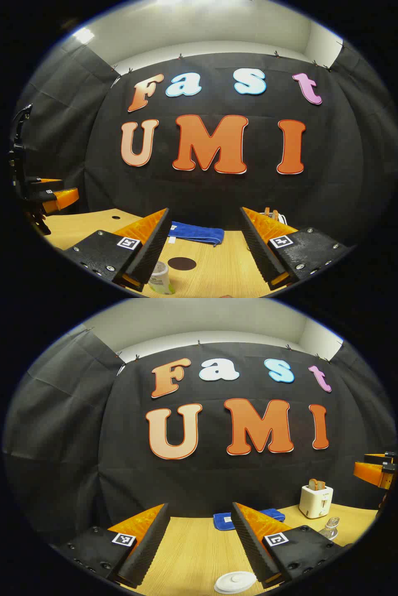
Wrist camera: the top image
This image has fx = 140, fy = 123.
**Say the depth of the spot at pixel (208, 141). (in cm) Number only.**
57.7

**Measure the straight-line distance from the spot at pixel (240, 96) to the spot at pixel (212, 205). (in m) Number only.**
0.600

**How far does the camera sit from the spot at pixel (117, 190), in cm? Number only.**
67.3

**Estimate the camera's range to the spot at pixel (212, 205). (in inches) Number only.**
21.3

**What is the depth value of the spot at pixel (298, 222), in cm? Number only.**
40.7

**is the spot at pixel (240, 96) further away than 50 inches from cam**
no

